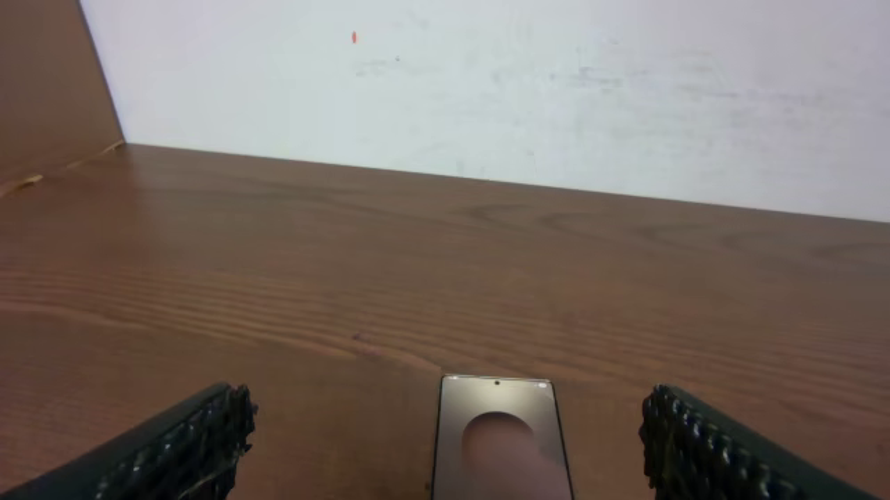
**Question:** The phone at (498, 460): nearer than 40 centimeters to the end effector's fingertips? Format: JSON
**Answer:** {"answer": true}

